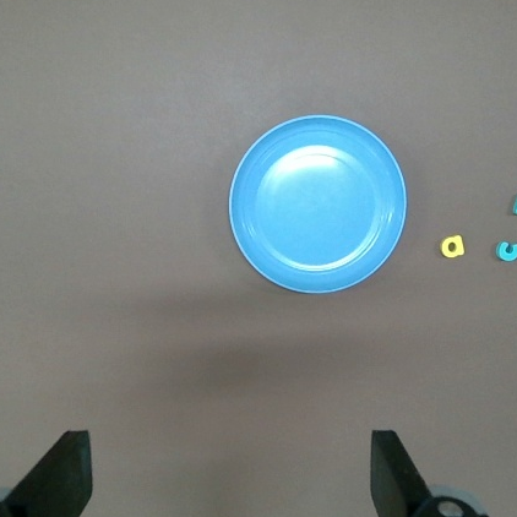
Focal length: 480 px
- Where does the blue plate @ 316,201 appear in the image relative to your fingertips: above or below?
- In the image, the blue plate @ 316,201 is above the fingertips.
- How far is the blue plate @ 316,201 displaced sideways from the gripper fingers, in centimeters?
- The lateral move that lines the hand up with the blue plate @ 316,201 is 7.2cm right.
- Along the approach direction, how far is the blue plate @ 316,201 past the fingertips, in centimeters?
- The remaining forward travel before the fingers are even with the blue plate @ 316,201 is 39.0cm.
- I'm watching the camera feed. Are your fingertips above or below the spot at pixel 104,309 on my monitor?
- In the image, the fingertips are below the spot at pixel 104,309.
